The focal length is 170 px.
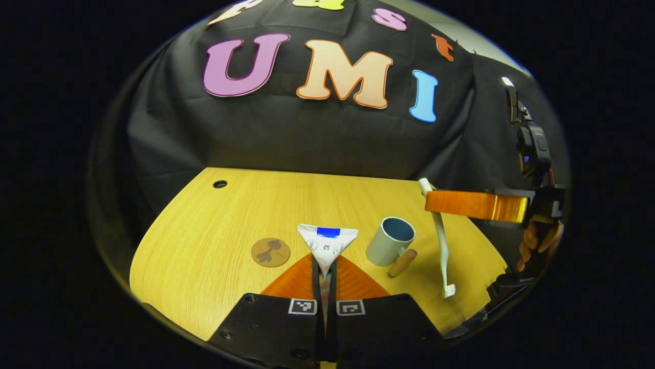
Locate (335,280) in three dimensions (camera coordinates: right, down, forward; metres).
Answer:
(0.006, 0.069, 0.093)

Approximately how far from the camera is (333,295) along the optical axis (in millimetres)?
76

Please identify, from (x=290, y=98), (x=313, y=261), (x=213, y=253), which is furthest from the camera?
(x=290, y=98)

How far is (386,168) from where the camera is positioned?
27.85 inches

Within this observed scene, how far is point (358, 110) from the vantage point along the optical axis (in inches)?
21.07

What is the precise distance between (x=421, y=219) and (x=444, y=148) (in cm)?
51.4

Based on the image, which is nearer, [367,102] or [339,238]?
[339,238]

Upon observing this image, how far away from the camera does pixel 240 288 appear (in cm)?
21.1

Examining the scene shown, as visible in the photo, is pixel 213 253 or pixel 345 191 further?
pixel 345 191

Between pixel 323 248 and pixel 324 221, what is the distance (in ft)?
1.019

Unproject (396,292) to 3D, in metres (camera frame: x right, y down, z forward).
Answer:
(0.142, 0.244, 0.249)

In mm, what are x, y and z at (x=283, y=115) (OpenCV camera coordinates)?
(-151, -284, 502)

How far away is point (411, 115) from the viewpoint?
558 millimetres

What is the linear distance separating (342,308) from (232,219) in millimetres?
399

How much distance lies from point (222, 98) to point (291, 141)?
0.328 m

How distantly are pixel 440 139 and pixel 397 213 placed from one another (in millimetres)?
525

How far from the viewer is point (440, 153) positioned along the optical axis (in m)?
0.704

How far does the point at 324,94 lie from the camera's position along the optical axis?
1.575 ft

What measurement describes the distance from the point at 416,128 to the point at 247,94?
686mm

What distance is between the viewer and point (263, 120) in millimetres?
497

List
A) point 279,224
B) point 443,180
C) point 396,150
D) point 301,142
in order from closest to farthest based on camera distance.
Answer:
point 279,224, point 301,142, point 396,150, point 443,180

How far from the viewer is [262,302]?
6.0cm
